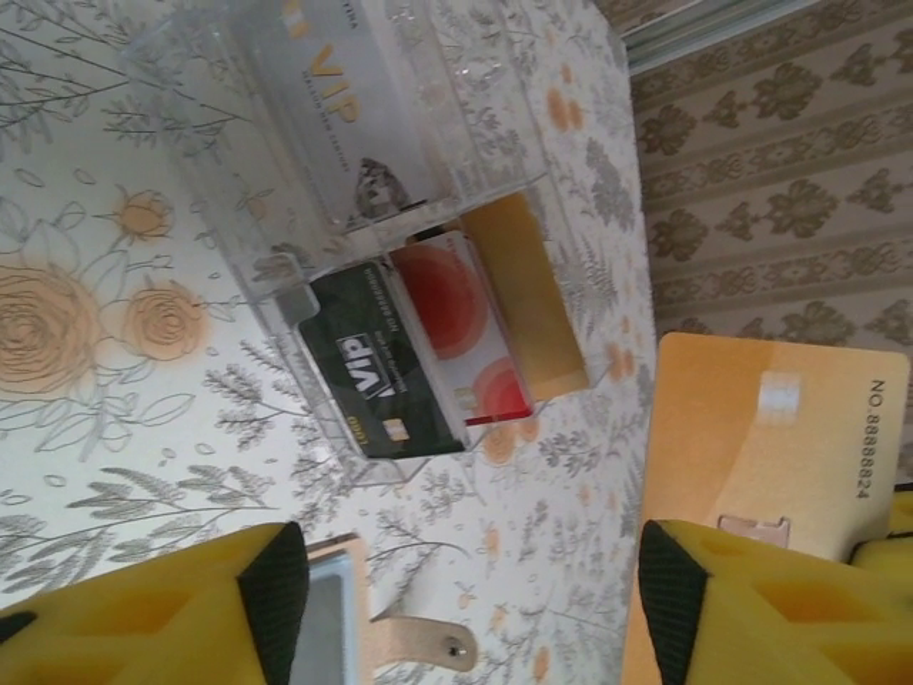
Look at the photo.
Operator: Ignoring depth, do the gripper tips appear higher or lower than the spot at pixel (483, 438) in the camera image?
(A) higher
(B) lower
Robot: (B)
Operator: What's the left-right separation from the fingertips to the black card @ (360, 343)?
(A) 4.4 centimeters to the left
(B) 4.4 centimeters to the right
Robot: (A)
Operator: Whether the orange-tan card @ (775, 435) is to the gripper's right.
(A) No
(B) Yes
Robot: (B)
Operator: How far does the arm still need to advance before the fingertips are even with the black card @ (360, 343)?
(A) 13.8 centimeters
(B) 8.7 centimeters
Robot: (A)
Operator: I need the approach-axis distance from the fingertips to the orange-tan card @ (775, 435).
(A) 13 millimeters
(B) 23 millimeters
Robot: (B)
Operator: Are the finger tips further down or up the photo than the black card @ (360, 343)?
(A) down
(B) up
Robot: (A)
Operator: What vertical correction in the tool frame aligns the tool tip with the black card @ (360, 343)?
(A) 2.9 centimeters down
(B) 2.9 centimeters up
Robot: (A)
